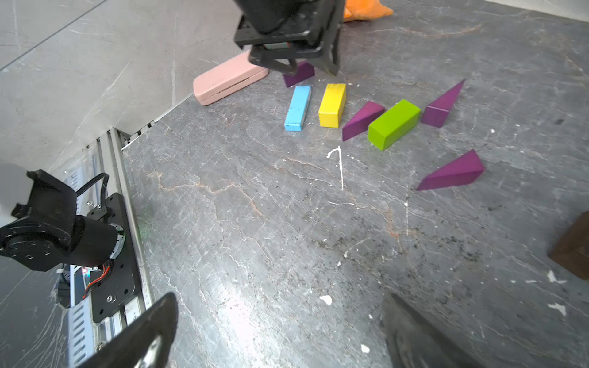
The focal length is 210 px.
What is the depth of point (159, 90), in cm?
52.7
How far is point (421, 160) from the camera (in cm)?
26.8
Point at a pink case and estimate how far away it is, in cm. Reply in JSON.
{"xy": [229, 79], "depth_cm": 41.9}
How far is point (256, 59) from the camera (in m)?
0.24
